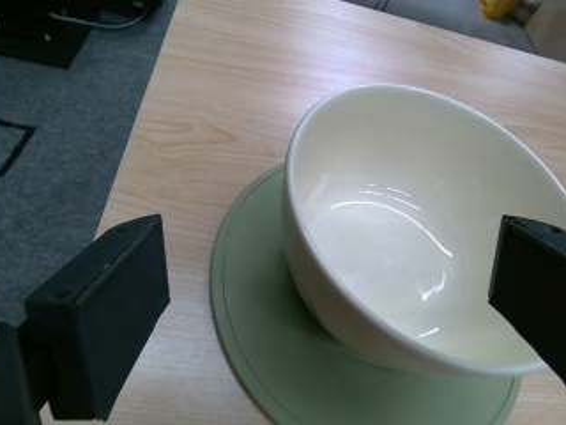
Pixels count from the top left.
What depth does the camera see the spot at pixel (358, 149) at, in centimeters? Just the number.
18.3
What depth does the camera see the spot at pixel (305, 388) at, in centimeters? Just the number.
15.2
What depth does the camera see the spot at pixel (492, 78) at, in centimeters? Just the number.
33.1
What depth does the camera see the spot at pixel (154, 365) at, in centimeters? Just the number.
14.9
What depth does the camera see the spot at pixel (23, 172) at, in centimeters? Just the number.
87.7
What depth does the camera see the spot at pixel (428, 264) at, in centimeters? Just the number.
18.6
